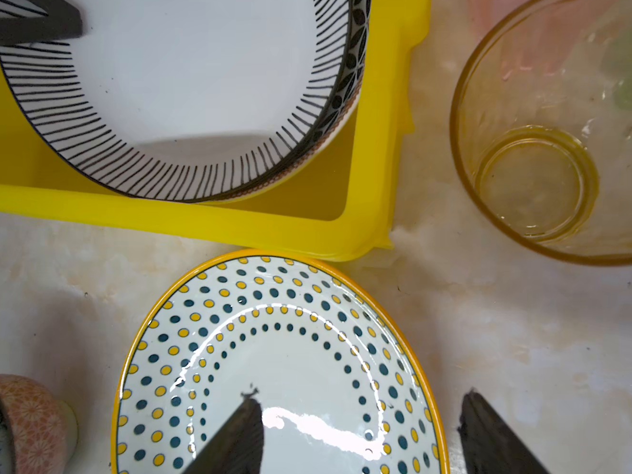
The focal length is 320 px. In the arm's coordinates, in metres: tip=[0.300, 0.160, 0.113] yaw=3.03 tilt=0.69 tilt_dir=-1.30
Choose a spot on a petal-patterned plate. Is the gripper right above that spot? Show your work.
Petal-patterned plate: at (264, 323)
Going straight down, the gripper lands at: (400, 359)
Offset right in the image ≈ -0.095 m
Offset up in the image ≈ 0.012 m
Image right, in the arm's axes = (cos(yaw), sin(yaw)) = (cos(3.03), sin(3.03)) = (-0.994, 0.111)
Image up, in the arm's axes = (-sin(yaw), cos(yaw)) = (-0.111, -0.994)
Move = offset right · image right + offset up · image up = -0.095 · (-0.994, 0.111) + 0.012 · (-0.111, -0.994) = (0.093, -0.022) m
New position = tip + move = (0.300, 0.160) + (0.093, -0.022) = (0.393, 0.138) m
Distance to move = √(0.093² + (-0.022)²) = 0.096 m
Lined up (within 0.02 m)? 0.096 ≥ 0.02, so no
